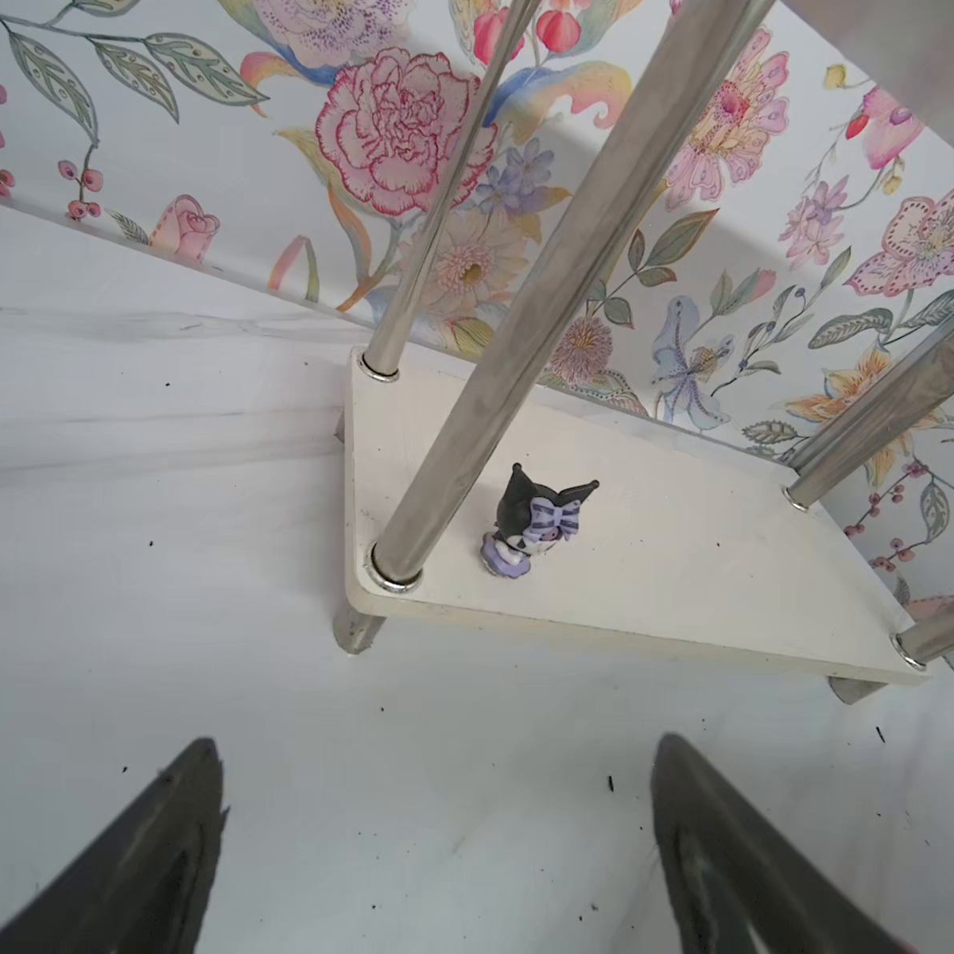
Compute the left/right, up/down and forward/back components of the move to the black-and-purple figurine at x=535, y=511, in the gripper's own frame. 49 mm to the right / 48 mm down / 161 mm forward
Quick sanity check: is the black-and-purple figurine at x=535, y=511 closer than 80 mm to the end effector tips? No
